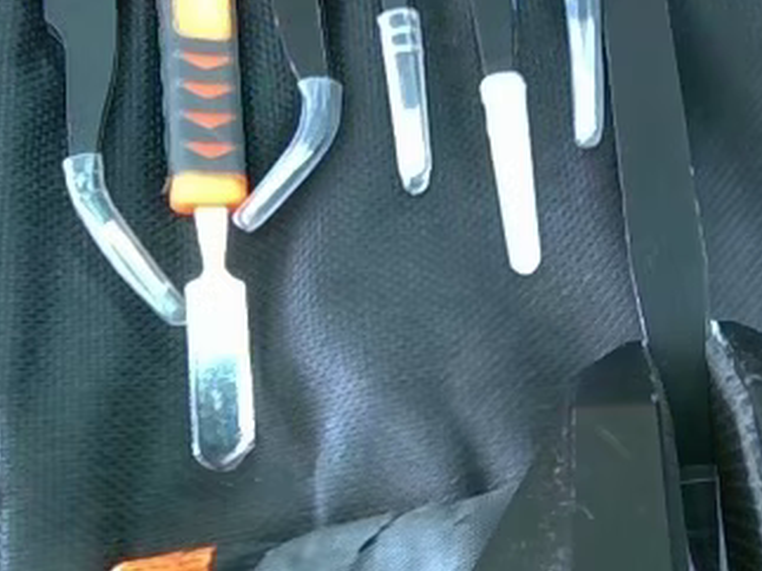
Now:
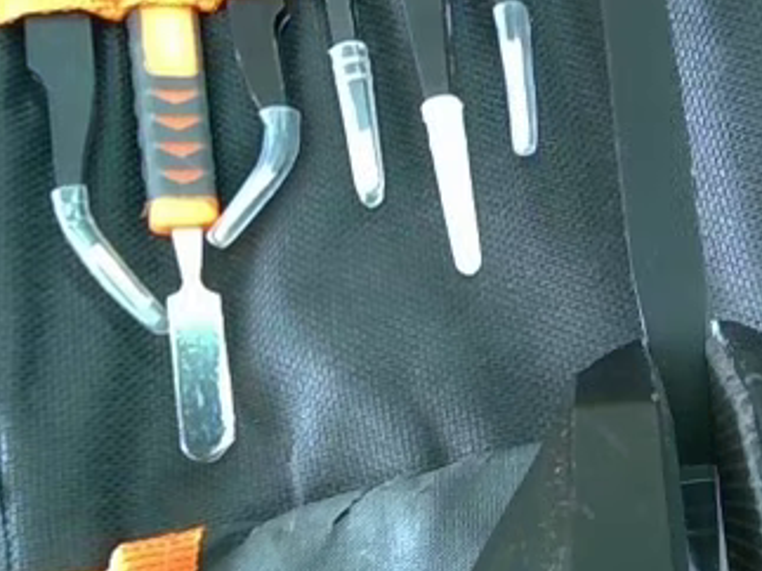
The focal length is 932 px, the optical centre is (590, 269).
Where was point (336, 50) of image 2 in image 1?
[384, 19]
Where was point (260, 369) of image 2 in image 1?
[284, 371]
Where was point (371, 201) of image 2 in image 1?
[415, 188]
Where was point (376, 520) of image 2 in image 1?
[405, 551]
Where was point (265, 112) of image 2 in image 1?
[304, 83]
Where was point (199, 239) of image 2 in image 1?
[224, 221]
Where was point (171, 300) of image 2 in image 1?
[189, 288]
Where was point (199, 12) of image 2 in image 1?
out of view
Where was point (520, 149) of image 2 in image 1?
[582, 140]
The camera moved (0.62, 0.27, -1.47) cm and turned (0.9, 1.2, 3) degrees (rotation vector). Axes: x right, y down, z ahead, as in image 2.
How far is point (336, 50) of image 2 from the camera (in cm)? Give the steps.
In image 1: (384, 19)
Lens distortion: small
With the camera's turn undone = (384, 19) rotated by (-0.9, -1.2, -3) degrees = (352, 45)
Shift in x = 352 - 336 = 16 px
Pixels from centre = 352 - 590 = -238 px
Depth = (focal length * move right - pixels from centre * move ahead) / shift = (932 * 0.62 - (-238) * (-1.47)) / 16 = (577.84 - 349.86) / 16 = 227.98 / 16 = 14.2 cm
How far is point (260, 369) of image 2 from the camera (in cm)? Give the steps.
In image 1: (284, 371)
Lens distortion: small
With the camera's turn undone = (284, 371) rotated by (-0.9, -1.2, -3) degrees = (268, 403)
Shift in y = 403 - 369 = 34 px
Pixels from centre = 403 - 269 = 134 px
Depth = (focal length * move down - pixels from centre * move ahead) / shift = (932 * 0.27 - 134 * (-1.47)) / 34 = (251.64 - (-196.98)) / 34 = 448.62 / 34 = 13.2 cm
